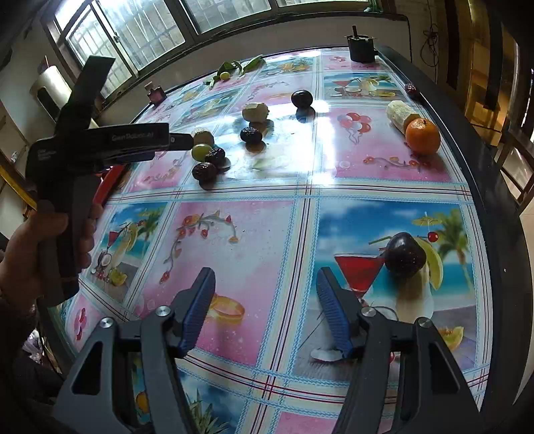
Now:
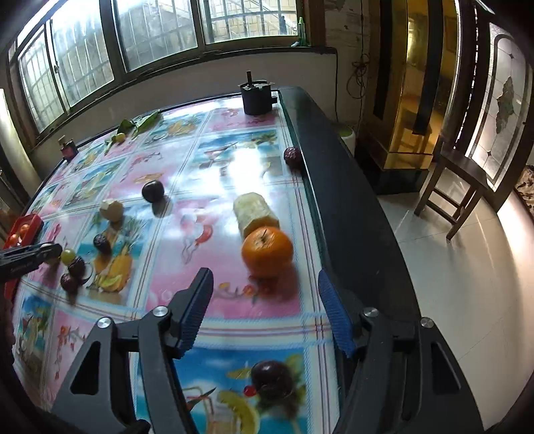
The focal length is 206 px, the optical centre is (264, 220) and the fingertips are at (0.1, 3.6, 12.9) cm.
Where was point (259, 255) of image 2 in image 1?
[423, 132]
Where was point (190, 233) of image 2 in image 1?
[350, 126]
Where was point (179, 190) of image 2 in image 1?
[324, 102]
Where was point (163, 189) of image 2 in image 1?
[312, 98]
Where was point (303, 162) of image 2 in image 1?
[421, 95]
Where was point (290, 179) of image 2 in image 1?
[414, 104]
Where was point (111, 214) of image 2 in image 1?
[259, 113]
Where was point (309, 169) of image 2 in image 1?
[427, 99]
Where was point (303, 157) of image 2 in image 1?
[419, 91]
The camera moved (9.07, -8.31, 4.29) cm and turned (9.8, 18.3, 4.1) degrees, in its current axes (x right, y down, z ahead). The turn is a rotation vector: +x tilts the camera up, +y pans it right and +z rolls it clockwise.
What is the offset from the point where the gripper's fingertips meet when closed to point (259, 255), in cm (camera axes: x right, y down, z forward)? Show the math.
Match in image 1: (423, 132)
Lens distortion: too large to triangulate
Depth ≈ 13.4 cm
Right of the camera = (x - centre x) * depth / focal length = (259 - 264) * 13.4 / 206 = -0.3 cm
Down from the camera = (y - centre y) * depth / focal length = (255 - 220) * 13.4 / 206 = 2.3 cm
Offset = (right, down, depth) - fingertips = (-0.3, 2.3, 13.4) - (0.1, 3.6, 12.9) = (-0.4, -1.3, 0.5) cm
Between the fingers? maybe
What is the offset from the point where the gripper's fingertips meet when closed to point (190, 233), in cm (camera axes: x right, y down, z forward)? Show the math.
Match in image 1: (350, 126)
Lens distortion: too large to triangulate
Depth ≈ 18.7 cm
Right of the camera ≈ -7.1 cm
Down from the camera ≈ 1.3 cm
Offset = (right, down, depth) - fingertips = (-7.1, 1.3, 18.7) - (0.1, 3.6, 12.9) = (-7.2, -2.3, 5.8) cm
Between the fingers? no
